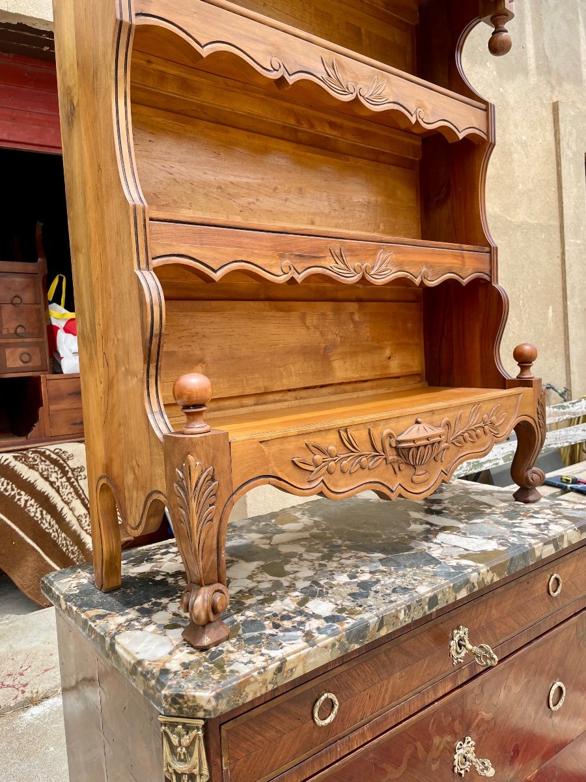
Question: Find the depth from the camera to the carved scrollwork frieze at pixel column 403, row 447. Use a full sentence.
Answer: Relative to the camera, the carved scrollwork frieze at pixel column 403, row 447 sits at a depth of 5.0 feet.

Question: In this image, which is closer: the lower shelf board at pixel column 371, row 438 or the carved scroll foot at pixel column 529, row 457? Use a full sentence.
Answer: Of the lower shelf board at pixel column 371, row 438 and the carved scroll foot at pixel column 529, row 457, the camera is closer to the lower shelf board.

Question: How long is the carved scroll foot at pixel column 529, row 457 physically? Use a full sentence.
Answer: Judging from the image, the carved scroll foot at pixel column 529, row 457 is about 0.8 feet long.

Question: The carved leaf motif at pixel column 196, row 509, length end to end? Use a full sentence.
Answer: Based on the photo, the length of the carved leaf motif at pixel column 196, row 509 is estimated at 0.6 feet.

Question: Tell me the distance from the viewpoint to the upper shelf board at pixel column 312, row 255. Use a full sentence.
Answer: Measured from the camera, the upper shelf board at pixel column 312, row 255 is 5.0 feet away.

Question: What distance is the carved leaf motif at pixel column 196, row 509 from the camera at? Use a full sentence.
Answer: The carved leaf motif at pixel column 196, row 509 has a depth from the camera of 4.1 feet.

